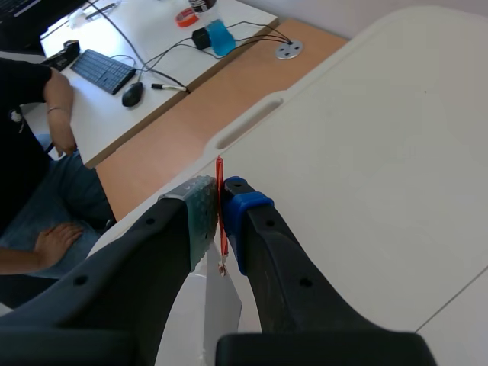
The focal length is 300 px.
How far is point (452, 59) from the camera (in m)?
0.316
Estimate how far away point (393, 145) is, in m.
0.289
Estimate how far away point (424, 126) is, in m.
0.287
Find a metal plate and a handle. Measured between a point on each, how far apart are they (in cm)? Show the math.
Metal plate: pixel (287, 51), depth ~ 78.2 cm
Handle: pixel (261, 110), depth ~ 39.0 cm
Offset across the image ~ 26.3 cm
Depth offset = 78.2 - 39.0 = 39.2 cm
Distance = sqrt(offset across the image**2 + depth offset**2) = sqrt(26.3**2 + 39.2**2) = 47.2 cm
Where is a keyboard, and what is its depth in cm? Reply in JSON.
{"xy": [104, 72], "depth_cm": 104.3}
